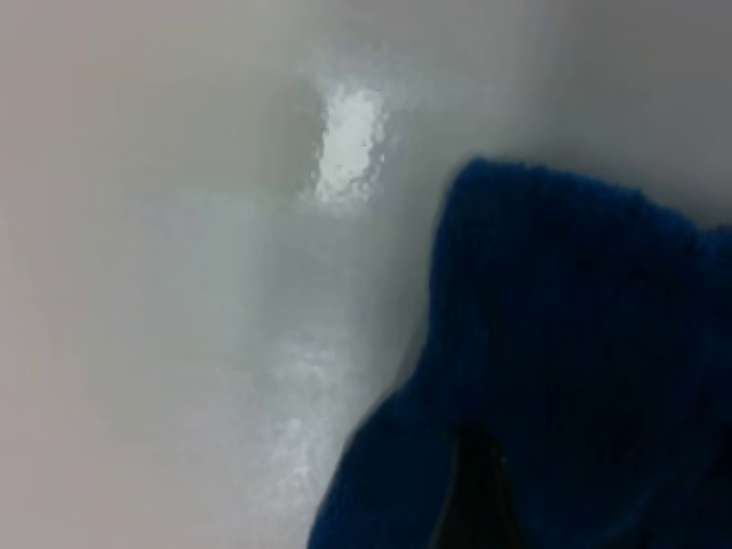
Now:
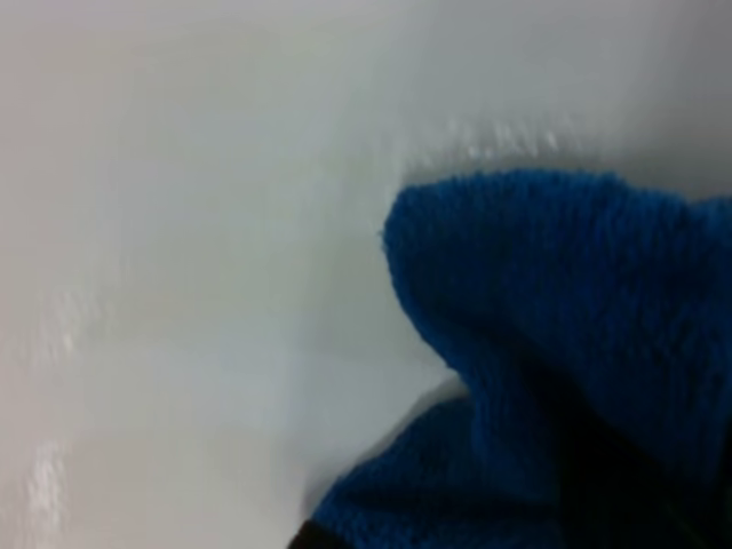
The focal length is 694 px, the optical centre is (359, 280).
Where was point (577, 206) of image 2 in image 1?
moved
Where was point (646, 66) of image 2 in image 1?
out of view
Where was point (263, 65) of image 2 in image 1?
out of view
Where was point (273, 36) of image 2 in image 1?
out of view
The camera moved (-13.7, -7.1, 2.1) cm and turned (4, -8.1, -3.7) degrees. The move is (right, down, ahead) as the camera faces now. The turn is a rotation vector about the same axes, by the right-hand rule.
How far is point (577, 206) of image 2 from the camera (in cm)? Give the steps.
In image 1: it moved, so can't triangulate
Depth by eye ≈ 11.4 cm
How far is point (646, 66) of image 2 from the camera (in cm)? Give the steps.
In image 1: out of view, so can't triangulate
Depth by eye ≈ 10.7 cm
